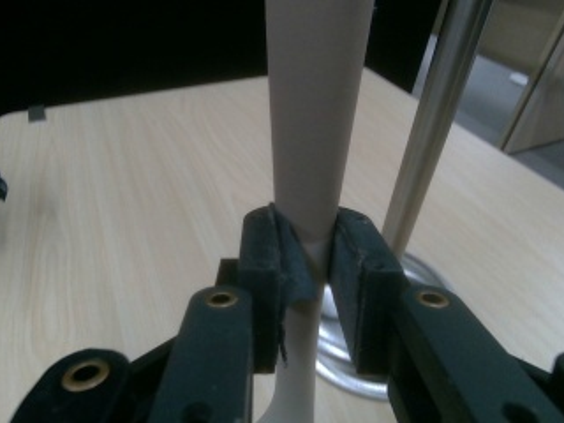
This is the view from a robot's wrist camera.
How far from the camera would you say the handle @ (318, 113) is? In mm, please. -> ~75 mm
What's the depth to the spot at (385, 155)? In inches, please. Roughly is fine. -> ~19 in
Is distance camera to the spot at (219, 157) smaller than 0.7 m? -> yes
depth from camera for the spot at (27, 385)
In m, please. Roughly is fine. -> ~0.25 m
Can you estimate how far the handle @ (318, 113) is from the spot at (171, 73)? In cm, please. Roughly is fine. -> ~65 cm
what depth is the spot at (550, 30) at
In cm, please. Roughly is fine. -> ~137 cm
